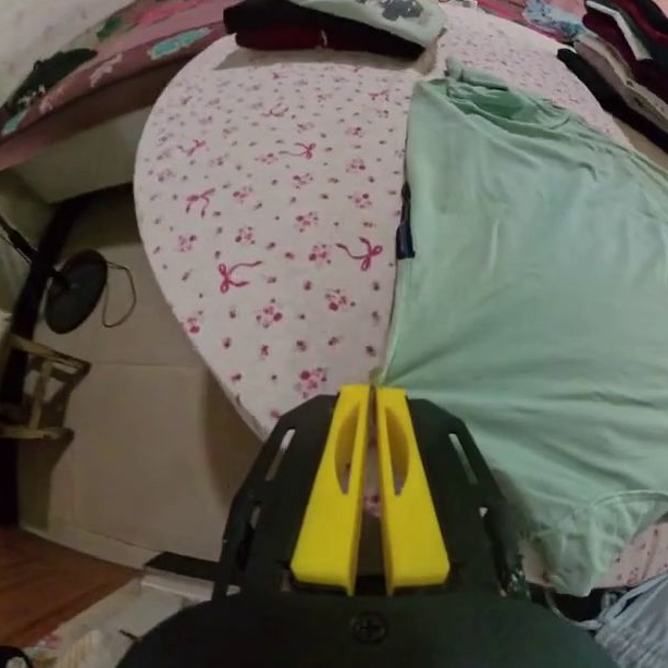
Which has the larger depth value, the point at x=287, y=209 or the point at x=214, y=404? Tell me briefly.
The point at x=214, y=404 is farther.
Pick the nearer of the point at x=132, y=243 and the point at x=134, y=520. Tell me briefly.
The nearer one is the point at x=134, y=520.
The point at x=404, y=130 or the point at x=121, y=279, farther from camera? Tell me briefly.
The farther one is the point at x=121, y=279.
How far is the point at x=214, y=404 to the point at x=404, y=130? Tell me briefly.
The distance is about 100.1 centimetres.
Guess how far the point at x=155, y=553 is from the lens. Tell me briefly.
Around 85.6 centimetres.
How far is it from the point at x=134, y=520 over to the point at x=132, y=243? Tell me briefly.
Roughly 118.4 centimetres in a straight line.
